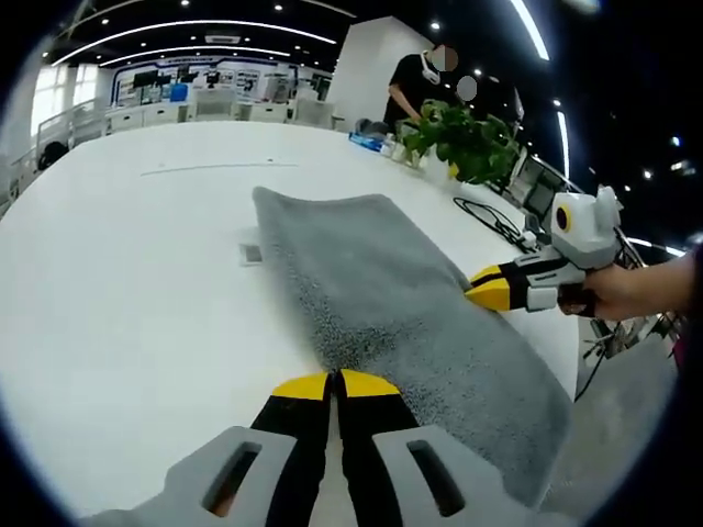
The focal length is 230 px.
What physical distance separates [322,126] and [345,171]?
8.365ft

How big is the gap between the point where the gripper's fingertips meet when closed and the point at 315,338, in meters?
0.02

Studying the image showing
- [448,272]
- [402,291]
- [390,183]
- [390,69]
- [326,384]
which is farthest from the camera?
[390,69]

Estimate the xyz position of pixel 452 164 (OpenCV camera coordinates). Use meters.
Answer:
(0.306, -0.295, 0.571)

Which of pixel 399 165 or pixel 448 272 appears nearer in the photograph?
pixel 448 272

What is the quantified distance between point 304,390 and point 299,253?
104 mm

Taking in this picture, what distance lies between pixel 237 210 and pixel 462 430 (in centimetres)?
28.0

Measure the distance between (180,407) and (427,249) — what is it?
0.817 feet

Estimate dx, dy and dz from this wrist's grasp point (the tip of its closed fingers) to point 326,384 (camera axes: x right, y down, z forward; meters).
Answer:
(-0.006, 0.002, -0.029)

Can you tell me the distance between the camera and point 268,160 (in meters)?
0.39

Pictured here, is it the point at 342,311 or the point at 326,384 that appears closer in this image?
the point at 326,384

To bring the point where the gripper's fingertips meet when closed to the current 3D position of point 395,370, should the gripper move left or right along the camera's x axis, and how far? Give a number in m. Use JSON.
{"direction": "right", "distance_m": 0.032}

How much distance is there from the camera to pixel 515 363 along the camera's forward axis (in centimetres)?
14.6

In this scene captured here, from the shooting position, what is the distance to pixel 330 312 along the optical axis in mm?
137

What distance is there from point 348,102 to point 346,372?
3.57 meters

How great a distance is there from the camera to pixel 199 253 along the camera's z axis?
0.17 metres

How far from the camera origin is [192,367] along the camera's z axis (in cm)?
10.1

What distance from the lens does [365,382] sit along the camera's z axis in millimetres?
93

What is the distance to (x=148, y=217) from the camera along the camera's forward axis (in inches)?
6.98

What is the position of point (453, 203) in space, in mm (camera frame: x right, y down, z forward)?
(284, -167, 550)

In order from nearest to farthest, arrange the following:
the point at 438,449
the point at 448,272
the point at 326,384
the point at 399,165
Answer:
the point at 438,449 < the point at 326,384 < the point at 448,272 < the point at 399,165

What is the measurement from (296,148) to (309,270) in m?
0.47

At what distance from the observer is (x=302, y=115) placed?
90.03 inches

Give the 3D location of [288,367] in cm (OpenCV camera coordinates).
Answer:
(-3.3, 5.8, 12.4)

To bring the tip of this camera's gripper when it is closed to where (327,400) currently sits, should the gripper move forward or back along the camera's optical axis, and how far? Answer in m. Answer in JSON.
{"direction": "back", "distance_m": 0.038}

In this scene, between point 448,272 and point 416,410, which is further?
point 448,272

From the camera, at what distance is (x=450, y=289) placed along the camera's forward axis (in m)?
0.20
